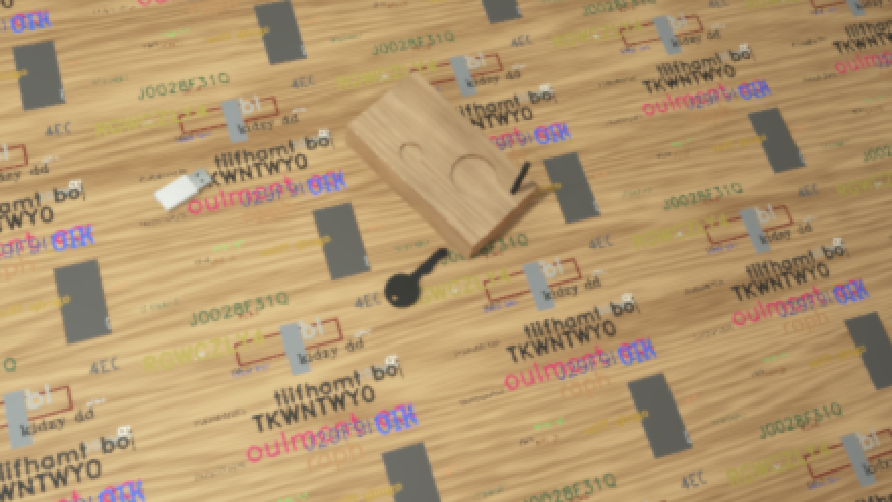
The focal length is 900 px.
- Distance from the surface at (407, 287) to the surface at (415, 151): 9.0 cm
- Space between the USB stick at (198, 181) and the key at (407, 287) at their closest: 13.1 cm
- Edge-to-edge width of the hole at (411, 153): 1.5 cm
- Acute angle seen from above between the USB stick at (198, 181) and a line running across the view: 40 degrees
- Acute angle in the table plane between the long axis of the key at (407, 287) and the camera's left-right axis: 55 degrees
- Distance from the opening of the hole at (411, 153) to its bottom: 0.4 cm
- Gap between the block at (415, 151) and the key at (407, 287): 0.5 cm
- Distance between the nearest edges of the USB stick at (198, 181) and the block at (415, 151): 9.2 cm
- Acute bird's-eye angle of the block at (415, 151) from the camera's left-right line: 44 degrees
